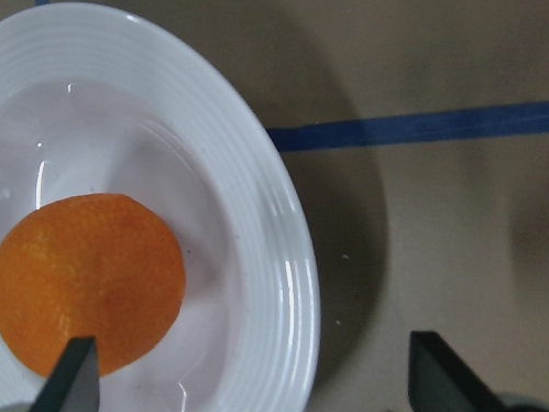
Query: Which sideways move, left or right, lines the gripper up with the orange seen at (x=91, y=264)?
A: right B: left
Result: B: left
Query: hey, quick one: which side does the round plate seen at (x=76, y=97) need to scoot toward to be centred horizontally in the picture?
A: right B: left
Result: A: right
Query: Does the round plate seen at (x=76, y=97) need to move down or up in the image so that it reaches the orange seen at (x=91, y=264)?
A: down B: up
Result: A: down
